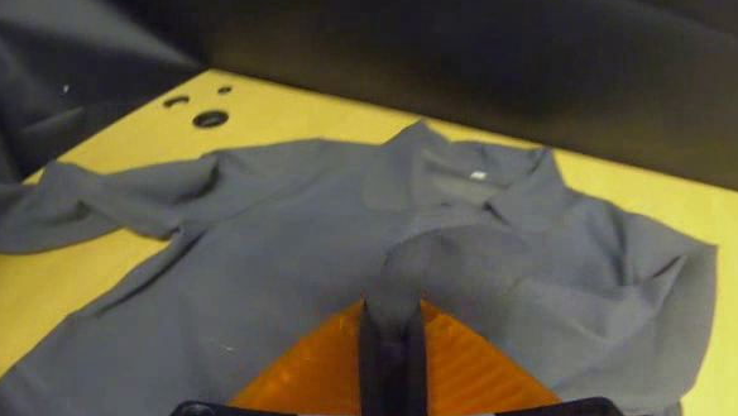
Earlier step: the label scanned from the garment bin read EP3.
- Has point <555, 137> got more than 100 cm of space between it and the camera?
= no
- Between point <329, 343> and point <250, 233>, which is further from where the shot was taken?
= point <250, 233>
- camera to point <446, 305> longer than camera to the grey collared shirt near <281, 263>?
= no
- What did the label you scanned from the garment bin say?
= The label on the garment bin read EP3.
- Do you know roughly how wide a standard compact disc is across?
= A standard compact disc is about 12 centimetres across.
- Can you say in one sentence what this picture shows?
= A grey collared shirt is spread out on a yellow surface, with my orange gripper fingers reaching in over it.
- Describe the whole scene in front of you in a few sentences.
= A grey long-sleeved shirt with a collar lies on a yellow surface, with some folds and wrinkles in its fabric. My gripper, with its orange fingers, is at the bottom of the view, and a few small dark items sit near the far left corner of the surface. Dark material surrounds the back of the work area.
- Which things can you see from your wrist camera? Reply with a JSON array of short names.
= ["grey collared shirt", "yellow table surface", "orange gripper fingers", "small dark round items", "dark backdrop"]
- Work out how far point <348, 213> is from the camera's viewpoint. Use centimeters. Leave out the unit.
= 39.3
